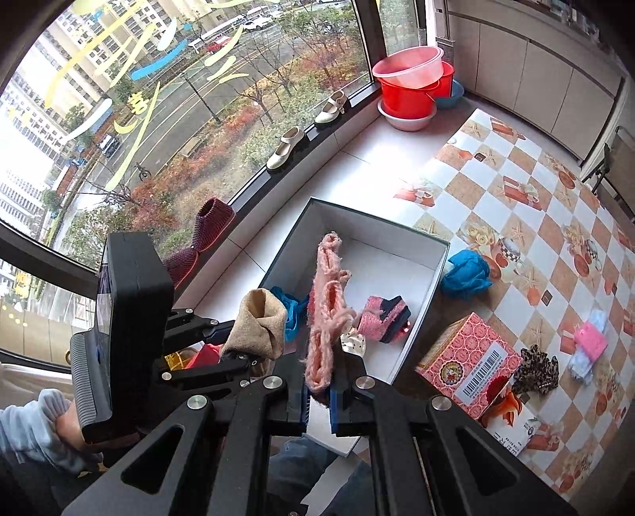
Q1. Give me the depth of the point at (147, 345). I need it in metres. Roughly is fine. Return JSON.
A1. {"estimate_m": 0.08}

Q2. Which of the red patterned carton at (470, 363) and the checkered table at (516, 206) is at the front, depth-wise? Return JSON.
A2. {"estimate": "red patterned carton"}

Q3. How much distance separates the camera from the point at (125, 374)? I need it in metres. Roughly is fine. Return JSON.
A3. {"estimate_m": 0.08}

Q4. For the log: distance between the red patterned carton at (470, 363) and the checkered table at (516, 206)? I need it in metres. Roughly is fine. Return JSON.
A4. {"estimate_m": 0.35}

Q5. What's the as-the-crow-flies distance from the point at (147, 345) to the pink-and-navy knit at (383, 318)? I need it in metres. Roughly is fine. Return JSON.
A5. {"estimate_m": 0.27}

